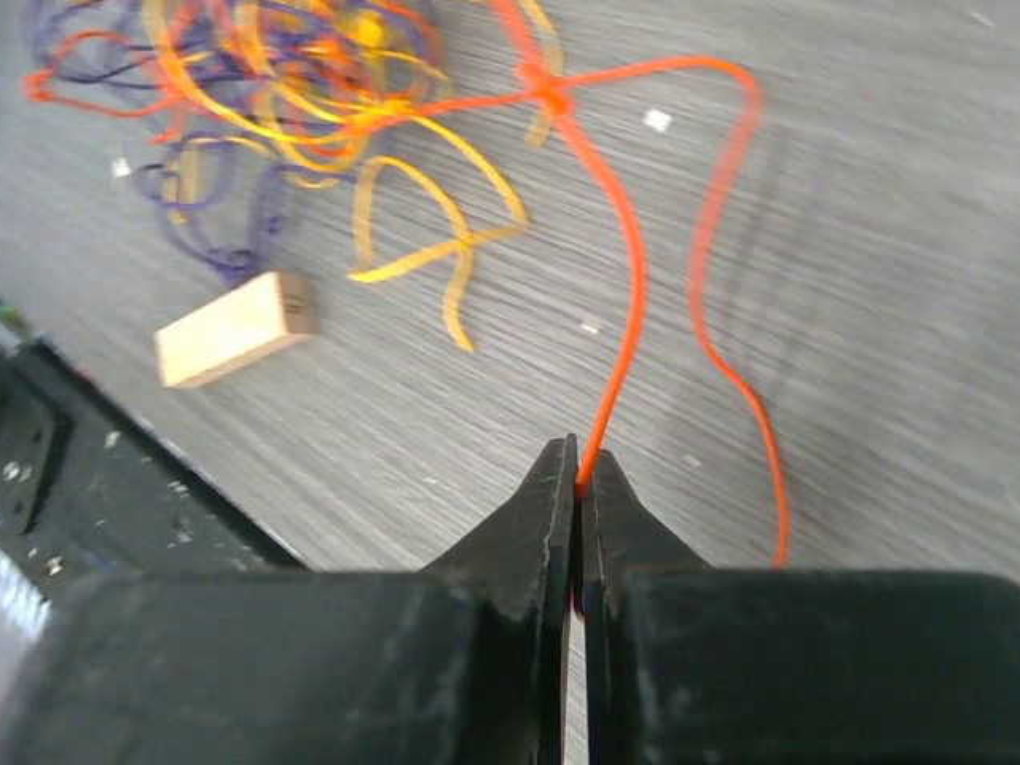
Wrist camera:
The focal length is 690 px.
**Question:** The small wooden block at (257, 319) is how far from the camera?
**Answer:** 0.256 m.

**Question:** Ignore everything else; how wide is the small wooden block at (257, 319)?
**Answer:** 0.028 m.

